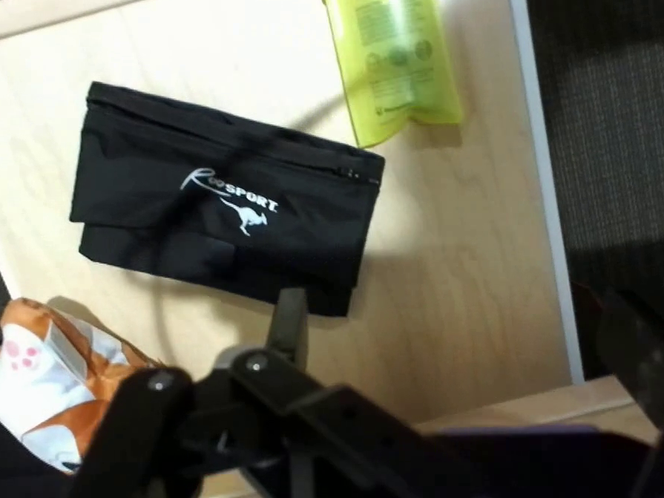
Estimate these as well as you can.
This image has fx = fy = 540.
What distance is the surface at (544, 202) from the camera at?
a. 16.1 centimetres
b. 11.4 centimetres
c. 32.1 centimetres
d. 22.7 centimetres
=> c
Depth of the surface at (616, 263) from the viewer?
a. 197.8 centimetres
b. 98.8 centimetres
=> b
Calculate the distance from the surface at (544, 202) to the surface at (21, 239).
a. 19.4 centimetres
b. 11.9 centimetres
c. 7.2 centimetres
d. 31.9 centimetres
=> d
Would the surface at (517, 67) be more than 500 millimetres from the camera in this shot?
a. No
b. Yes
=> a
